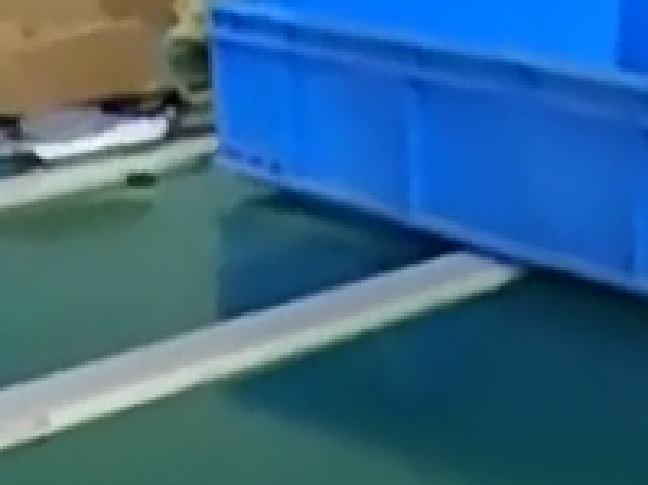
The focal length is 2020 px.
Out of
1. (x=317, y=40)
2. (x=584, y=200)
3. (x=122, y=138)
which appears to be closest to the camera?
(x=584, y=200)

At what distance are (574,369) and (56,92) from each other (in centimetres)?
53.9

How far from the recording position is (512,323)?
1.15m

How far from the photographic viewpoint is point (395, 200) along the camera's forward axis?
1.22m

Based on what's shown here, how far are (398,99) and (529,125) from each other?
106mm

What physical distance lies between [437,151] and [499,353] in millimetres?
123

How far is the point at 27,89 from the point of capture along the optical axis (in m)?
1.51

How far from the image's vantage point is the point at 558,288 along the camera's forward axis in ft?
3.72

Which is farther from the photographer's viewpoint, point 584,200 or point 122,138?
point 122,138

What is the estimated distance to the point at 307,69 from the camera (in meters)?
1.25

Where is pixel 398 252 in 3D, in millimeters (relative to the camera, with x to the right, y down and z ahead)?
(47, 6, 1265)

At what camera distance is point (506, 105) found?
1.13 meters

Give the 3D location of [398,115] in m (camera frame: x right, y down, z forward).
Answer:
(0.044, -0.075, 1.202)

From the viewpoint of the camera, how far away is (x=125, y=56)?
154.4cm

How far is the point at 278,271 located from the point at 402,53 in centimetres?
21.8

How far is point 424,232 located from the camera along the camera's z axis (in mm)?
1211

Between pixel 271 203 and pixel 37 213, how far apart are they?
16.7cm

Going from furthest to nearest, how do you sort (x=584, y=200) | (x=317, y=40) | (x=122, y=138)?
(x=122, y=138), (x=317, y=40), (x=584, y=200)

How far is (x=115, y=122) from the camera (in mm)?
1518

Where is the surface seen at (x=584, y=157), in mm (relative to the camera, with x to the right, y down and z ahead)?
(140, -45, 1091)

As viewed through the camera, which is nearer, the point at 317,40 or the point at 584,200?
the point at 584,200

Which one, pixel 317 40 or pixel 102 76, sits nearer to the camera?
pixel 317 40

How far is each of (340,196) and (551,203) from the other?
0.17 metres
